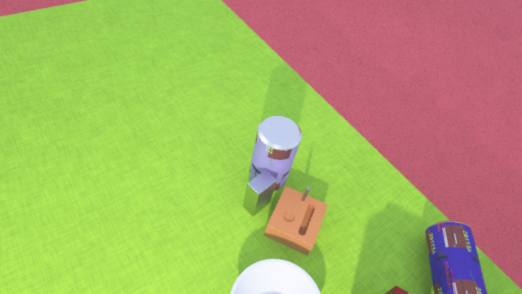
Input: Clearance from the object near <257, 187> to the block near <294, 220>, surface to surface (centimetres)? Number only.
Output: 1.3
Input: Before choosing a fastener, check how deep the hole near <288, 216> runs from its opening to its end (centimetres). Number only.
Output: 0.4
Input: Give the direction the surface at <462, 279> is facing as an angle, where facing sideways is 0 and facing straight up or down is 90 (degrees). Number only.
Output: 67
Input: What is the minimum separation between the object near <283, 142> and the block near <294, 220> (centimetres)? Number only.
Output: 1.3
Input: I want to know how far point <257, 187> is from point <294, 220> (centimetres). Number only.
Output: 7.6
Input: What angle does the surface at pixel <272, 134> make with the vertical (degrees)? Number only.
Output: 90
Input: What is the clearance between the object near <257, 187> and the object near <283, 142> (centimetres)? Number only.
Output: 0.5
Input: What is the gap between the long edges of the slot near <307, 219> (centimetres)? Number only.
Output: 1.1
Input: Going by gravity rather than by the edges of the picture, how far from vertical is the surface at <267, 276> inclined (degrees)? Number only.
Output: 36
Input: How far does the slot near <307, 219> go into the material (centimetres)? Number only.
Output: 1.1
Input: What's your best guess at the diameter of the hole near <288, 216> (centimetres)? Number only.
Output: 1.8
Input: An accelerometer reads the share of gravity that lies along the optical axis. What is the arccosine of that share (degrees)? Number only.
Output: 39
